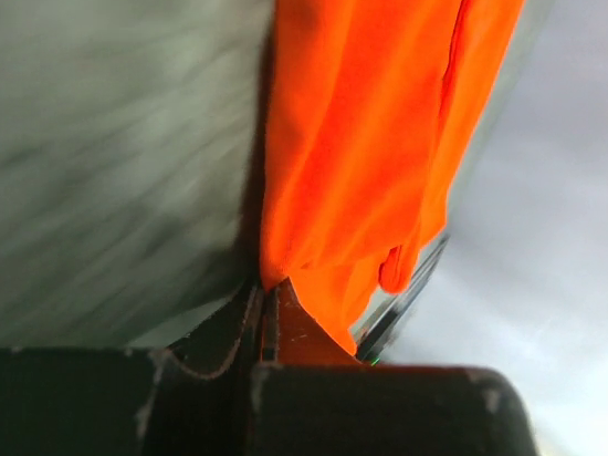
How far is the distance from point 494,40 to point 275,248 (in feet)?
0.571

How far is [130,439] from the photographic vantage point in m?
0.031

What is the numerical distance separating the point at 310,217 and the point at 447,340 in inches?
25.41

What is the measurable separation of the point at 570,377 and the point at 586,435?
0.088m

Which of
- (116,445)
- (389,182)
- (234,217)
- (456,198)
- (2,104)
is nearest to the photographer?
(116,445)

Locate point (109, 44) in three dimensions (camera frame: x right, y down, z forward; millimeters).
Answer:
(-31, -29, 68)

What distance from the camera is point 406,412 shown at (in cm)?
3.1

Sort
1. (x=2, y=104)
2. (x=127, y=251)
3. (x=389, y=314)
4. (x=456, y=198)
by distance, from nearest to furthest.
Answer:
1. (x=2, y=104)
2. (x=127, y=251)
3. (x=389, y=314)
4. (x=456, y=198)

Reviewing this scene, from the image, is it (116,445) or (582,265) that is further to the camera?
(582,265)

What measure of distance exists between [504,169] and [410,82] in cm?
47.1

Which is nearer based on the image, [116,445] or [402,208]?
[116,445]

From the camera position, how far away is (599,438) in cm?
61.7

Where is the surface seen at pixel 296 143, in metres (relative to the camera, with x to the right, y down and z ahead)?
(-0.002, -0.023, 0.116)

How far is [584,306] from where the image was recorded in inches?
22.72

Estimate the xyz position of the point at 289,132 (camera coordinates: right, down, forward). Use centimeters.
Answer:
(-0.4, -2.5, 11.4)

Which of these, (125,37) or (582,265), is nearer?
(125,37)

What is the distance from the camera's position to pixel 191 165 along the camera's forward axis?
9.8 centimetres

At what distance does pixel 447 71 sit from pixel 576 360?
570mm

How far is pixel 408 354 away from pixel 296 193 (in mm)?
700

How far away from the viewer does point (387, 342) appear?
1.661 ft

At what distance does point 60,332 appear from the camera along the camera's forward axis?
0.087 metres

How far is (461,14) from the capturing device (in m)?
0.175

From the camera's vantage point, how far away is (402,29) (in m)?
0.129
